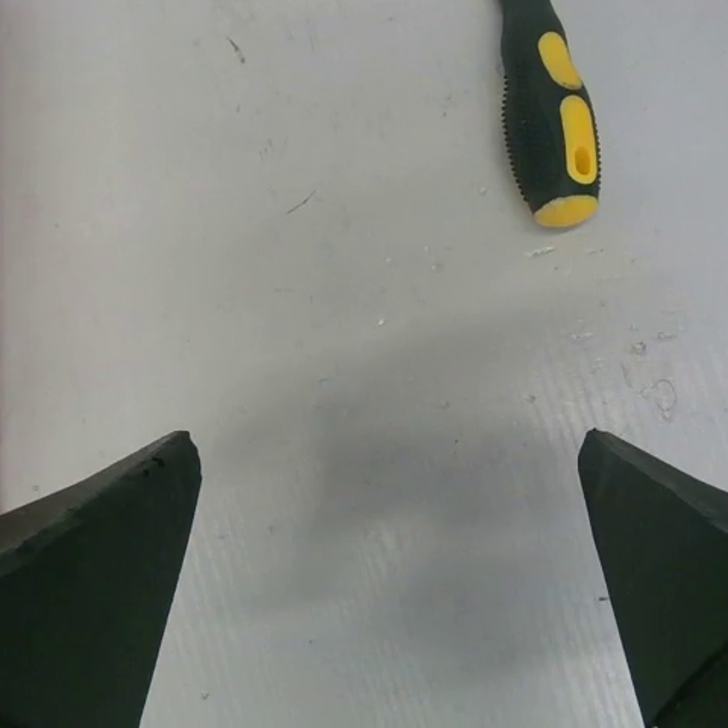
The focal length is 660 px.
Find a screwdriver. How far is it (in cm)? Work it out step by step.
Position in the image: (557, 114)
Endpoints: (502, 118), (591, 106)
Apparent size = √((591 − 502)² + (118 − 106)²) = 90 px
Actual size ≈ 2.8 cm
Depth = focal length × actual size / apparent size = 660 × 2.8 / 90 = 20.5 cm
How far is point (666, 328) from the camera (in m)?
0.224
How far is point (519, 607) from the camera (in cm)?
21.9
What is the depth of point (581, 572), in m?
0.217
